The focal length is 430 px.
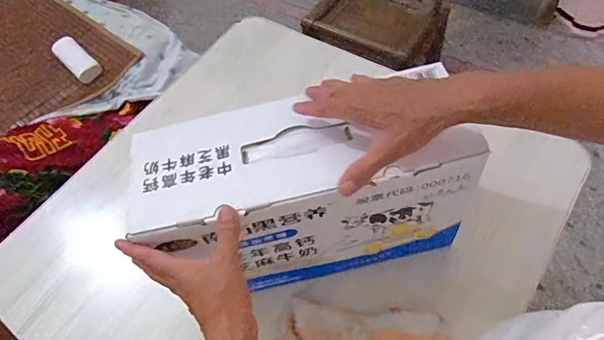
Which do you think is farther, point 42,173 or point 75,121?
point 75,121

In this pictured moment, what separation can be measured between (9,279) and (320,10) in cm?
112.8

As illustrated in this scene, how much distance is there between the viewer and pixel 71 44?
126.5 centimetres

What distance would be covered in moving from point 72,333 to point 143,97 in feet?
2.287

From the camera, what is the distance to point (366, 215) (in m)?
0.452

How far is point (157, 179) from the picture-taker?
427mm

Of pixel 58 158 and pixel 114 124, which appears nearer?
pixel 58 158

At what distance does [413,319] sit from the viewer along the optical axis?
1.651 feet

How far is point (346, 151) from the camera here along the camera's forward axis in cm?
42.1

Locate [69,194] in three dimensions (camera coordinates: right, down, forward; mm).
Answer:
(-400, 42, 735)

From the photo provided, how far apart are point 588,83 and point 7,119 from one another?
1.308 m

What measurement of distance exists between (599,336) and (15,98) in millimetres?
1341

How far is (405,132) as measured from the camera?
1.151 ft

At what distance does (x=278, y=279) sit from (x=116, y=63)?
3.112 ft

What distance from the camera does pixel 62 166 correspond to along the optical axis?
3.070 feet

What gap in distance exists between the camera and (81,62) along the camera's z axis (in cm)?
122.5

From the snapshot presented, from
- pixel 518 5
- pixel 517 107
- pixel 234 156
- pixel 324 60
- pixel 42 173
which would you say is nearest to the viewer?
pixel 517 107

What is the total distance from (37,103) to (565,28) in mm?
1802

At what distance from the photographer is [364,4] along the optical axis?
135.8 centimetres

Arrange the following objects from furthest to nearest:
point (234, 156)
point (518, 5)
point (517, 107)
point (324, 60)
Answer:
point (518, 5) > point (324, 60) > point (234, 156) > point (517, 107)

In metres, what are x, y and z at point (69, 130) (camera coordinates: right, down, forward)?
(-0.565, -0.095, 1.037)

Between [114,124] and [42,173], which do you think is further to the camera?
[114,124]

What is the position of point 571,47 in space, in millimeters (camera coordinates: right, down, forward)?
(1078, -488, 1708)
